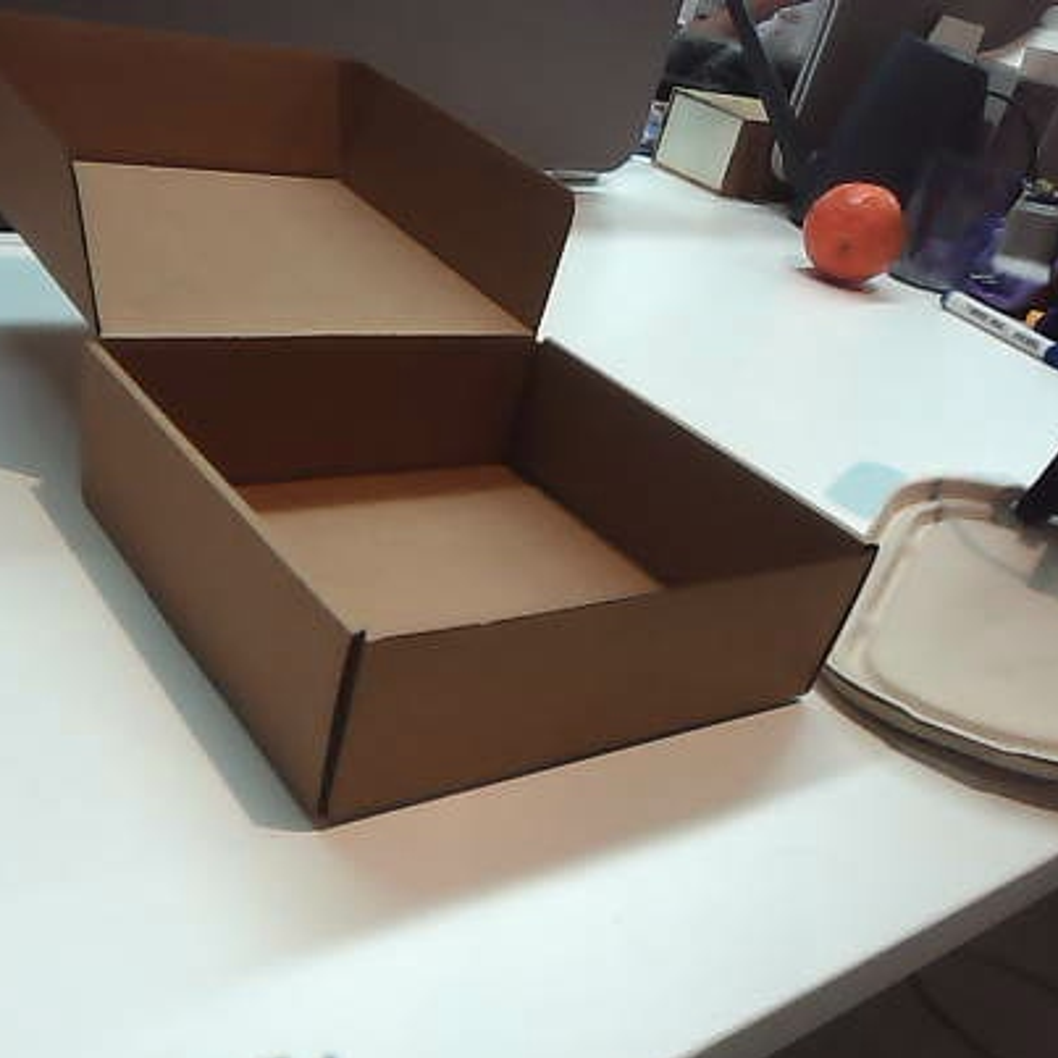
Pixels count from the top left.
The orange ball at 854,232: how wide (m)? 0.078 m
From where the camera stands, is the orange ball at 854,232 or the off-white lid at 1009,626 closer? the off-white lid
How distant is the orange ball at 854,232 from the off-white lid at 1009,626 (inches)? 21.9 in
